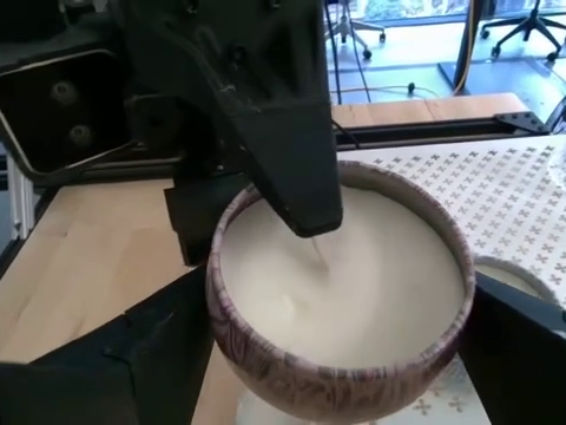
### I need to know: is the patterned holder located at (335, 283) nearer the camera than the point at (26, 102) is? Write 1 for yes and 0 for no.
1

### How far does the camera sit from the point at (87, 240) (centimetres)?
Approx. 50.2 centimetres

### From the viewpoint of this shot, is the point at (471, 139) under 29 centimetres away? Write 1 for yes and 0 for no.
0

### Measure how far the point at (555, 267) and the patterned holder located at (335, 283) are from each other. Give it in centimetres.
Approx. 20.4 centimetres

